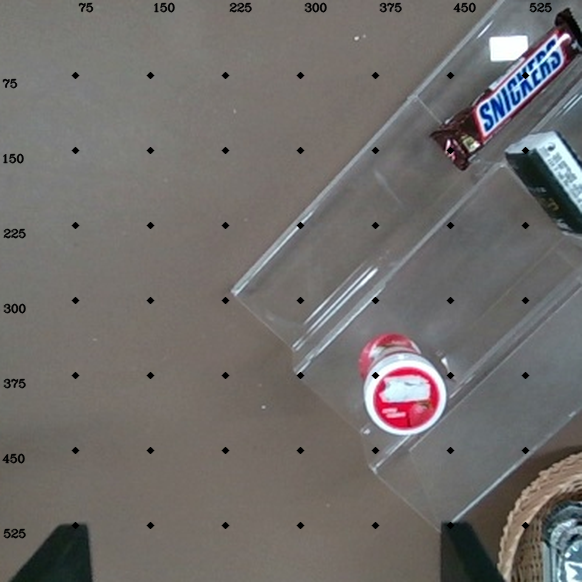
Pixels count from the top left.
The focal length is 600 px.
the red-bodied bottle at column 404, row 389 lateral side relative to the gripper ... Right.
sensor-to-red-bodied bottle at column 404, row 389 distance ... 16 in.
